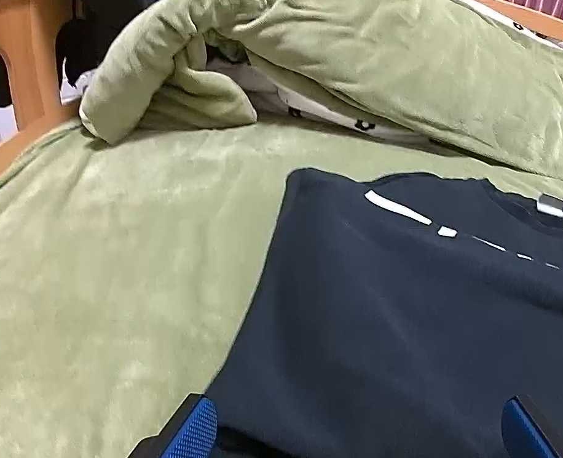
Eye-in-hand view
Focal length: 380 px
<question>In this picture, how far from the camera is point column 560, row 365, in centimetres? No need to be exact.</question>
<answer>18</answer>
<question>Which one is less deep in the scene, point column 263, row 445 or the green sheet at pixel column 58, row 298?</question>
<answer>point column 263, row 445</answer>
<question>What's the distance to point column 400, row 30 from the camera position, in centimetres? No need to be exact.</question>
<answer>47</answer>
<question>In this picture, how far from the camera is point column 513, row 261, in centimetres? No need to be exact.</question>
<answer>24</answer>
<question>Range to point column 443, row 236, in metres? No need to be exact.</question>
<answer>0.28</answer>
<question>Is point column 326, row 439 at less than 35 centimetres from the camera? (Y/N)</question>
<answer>Y</answer>
